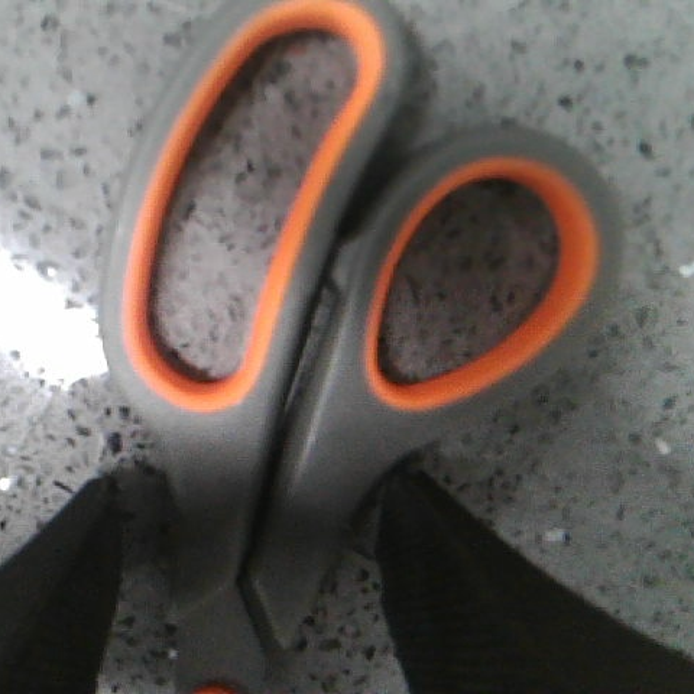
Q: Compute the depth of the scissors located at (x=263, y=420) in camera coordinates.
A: 11.4cm.
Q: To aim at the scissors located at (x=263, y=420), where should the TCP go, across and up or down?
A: 0.1cm right and 1.8cm up.
